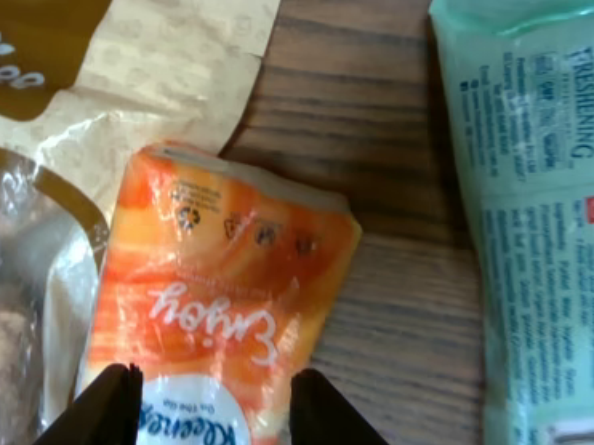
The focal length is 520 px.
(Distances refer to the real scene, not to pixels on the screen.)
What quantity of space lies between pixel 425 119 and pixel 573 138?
36 millimetres

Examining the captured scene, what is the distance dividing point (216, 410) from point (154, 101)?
0.08 m

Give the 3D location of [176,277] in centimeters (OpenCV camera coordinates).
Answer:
(-2.8, 1.3, 11.8)

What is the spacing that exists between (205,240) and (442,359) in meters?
0.07

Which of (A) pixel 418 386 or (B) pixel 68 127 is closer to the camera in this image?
(B) pixel 68 127

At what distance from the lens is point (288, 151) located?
5.40 inches

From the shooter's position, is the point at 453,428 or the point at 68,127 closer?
the point at 68,127

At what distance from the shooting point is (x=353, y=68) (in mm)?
131

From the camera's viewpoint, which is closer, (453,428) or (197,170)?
(197,170)

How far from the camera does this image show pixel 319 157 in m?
0.14

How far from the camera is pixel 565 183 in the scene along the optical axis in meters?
0.10

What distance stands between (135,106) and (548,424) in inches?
4.50

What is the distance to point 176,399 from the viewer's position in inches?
4.79

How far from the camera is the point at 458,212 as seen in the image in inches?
5.20

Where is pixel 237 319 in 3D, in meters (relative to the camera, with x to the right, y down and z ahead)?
(-0.014, 0.022, 0.119)

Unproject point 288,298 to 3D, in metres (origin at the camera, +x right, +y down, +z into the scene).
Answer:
(-0.002, 0.017, 0.119)

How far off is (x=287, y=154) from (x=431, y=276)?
0.155 feet

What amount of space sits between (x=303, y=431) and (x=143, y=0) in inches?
4.32

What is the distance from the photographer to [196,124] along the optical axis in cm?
12.6

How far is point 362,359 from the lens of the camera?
0.14 metres

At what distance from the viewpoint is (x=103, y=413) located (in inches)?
2.78
